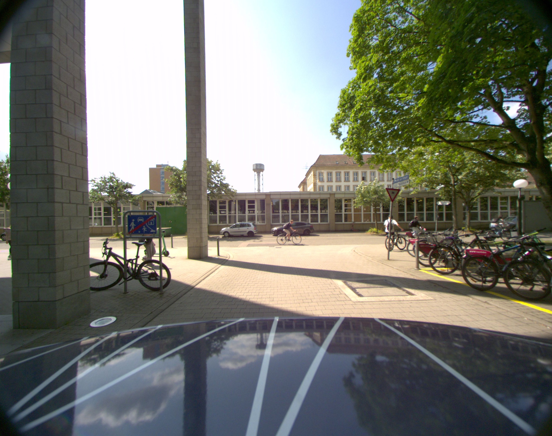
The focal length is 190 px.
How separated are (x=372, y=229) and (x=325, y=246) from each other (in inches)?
514

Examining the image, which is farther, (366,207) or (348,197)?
(348,197)

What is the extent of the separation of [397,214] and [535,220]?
16.3m

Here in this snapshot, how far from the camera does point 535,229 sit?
24.5ft

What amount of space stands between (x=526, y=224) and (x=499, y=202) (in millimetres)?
23904

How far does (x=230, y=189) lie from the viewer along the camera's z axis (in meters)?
21.1

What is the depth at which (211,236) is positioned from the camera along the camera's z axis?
20992 mm

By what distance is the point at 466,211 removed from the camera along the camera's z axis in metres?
20.0

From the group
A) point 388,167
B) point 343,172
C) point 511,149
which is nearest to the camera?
point 511,149

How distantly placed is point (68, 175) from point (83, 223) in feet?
2.55

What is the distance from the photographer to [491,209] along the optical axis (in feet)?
77.6

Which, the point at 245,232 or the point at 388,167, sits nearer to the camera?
the point at 388,167

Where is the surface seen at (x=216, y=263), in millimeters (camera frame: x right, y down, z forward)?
(-2492, 1768, 7937)

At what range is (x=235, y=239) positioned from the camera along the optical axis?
18.7 m

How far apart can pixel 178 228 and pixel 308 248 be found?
58.6ft

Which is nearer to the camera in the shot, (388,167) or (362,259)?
(362,259)

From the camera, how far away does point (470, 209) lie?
20.1 m

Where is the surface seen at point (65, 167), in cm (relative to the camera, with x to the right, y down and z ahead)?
(-321, -80, 293)

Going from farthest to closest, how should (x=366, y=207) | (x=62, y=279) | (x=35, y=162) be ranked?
(x=366, y=207) → (x=62, y=279) → (x=35, y=162)

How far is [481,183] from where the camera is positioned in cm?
1079

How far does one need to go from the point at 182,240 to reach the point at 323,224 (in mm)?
15489

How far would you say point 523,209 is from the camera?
746cm

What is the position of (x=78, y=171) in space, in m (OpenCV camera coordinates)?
(-3.20, -0.78, 3.12)
